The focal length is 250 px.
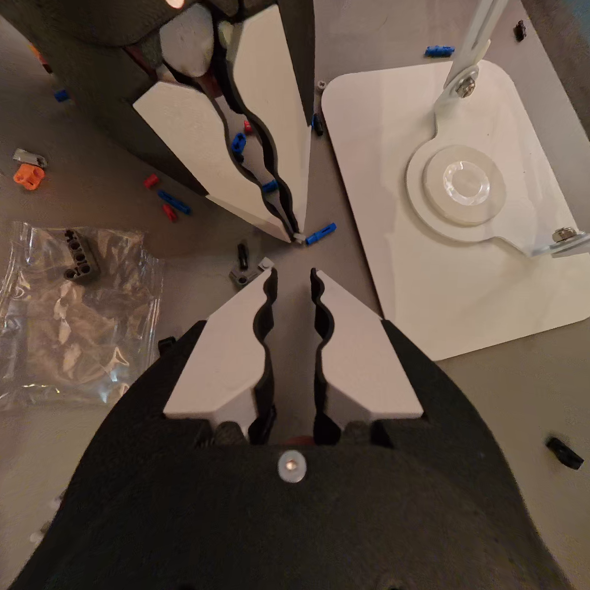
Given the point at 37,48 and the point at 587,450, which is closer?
the point at 37,48

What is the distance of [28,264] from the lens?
154mm

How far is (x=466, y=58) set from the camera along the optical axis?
0.165 meters

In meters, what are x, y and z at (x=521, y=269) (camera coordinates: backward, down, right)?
(-0.180, -0.018, 0.165)

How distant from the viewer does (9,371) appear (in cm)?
14.1

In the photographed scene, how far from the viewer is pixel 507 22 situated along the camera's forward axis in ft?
0.744

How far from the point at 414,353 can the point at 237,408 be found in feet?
0.188

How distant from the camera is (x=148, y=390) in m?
0.068

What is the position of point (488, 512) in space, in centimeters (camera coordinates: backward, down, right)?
(-4.7, 4.1, 3.6)

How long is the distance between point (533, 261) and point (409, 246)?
0.310 feet

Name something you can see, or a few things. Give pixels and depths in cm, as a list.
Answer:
- dark grey beam (80, 258): 15.4 cm
- plastic bag (73, 335): 14.8 cm
- blue pin (320, 234): 17.1 cm

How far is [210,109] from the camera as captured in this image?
0.326ft

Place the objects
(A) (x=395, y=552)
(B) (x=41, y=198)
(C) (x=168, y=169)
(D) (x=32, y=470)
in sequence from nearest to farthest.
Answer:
(A) (x=395, y=552), (C) (x=168, y=169), (D) (x=32, y=470), (B) (x=41, y=198)

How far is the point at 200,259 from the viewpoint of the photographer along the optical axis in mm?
166

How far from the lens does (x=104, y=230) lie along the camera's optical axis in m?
0.163

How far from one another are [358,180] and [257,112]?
0.327 ft

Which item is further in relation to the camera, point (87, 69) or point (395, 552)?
point (87, 69)

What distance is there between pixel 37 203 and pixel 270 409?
20.1cm
